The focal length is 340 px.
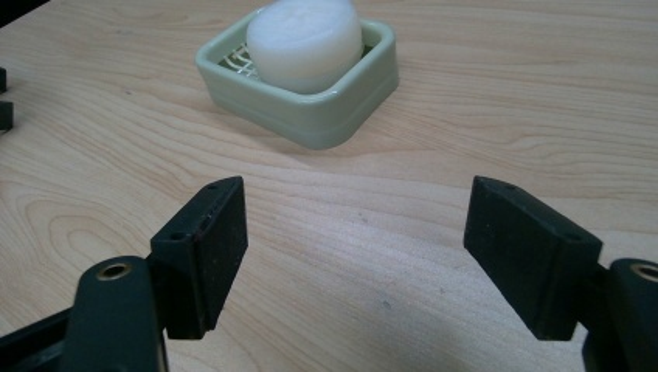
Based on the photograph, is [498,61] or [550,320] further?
[498,61]

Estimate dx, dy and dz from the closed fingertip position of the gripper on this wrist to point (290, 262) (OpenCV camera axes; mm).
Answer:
(-26, 29, 43)

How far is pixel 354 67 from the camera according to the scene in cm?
18.2

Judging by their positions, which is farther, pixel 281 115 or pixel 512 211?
pixel 281 115

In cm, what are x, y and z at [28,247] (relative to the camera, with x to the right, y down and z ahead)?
(-17.2, 3.5, 19.2)

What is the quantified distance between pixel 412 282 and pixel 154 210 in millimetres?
146

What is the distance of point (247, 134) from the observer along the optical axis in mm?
216

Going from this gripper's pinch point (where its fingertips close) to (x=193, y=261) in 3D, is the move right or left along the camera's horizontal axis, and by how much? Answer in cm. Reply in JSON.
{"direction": "left", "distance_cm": 3.6}

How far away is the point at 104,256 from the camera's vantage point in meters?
0.18

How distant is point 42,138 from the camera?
0.26 metres

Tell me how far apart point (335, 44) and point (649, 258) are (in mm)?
164

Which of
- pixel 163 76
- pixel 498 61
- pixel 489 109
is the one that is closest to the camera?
pixel 489 109

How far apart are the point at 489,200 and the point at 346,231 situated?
0.264ft

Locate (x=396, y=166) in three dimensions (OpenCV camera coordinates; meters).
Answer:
(0.036, -0.010, 0.178)

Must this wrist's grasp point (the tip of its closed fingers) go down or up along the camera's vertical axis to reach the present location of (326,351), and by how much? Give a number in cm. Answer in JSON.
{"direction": "down", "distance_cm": 5.7}

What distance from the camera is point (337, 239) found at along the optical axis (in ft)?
0.52

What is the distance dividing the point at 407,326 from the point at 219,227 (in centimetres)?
8.8

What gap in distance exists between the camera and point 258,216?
17.5 centimetres

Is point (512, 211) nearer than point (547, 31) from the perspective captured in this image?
Yes

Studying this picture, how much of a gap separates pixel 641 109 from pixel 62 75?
0.45m

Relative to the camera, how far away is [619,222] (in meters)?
0.14

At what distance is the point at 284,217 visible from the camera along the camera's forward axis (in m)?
0.17

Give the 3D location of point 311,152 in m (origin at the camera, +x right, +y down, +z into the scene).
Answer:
(-0.010, -0.019, 0.195)

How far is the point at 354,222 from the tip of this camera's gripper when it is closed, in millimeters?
51

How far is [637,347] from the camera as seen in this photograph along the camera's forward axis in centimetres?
5.1

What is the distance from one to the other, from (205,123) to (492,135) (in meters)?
0.18

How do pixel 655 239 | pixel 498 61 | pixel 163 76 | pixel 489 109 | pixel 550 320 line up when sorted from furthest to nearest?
pixel 163 76 → pixel 498 61 → pixel 489 109 → pixel 655 239 → pixel 550 320
